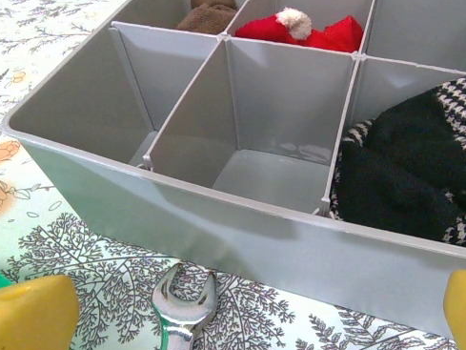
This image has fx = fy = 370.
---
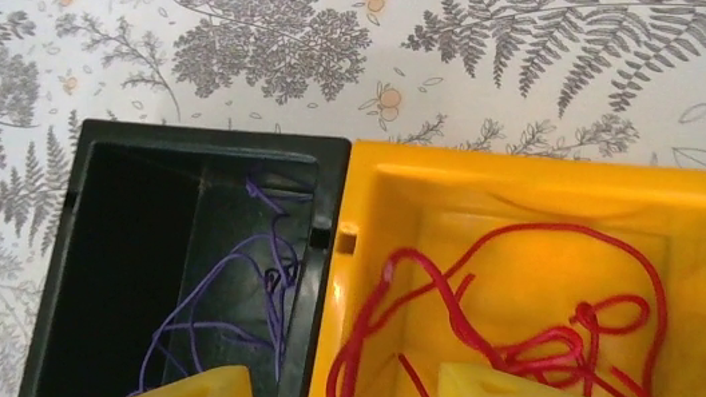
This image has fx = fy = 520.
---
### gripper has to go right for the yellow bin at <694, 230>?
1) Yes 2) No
1)

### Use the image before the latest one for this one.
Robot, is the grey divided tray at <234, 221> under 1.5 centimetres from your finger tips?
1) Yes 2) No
2)

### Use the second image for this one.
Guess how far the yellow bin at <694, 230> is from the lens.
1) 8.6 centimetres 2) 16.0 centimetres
2)

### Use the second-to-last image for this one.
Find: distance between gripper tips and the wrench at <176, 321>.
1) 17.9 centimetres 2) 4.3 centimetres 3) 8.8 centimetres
3)

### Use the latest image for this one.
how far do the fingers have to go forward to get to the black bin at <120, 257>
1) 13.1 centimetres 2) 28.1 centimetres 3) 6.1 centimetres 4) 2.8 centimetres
1)

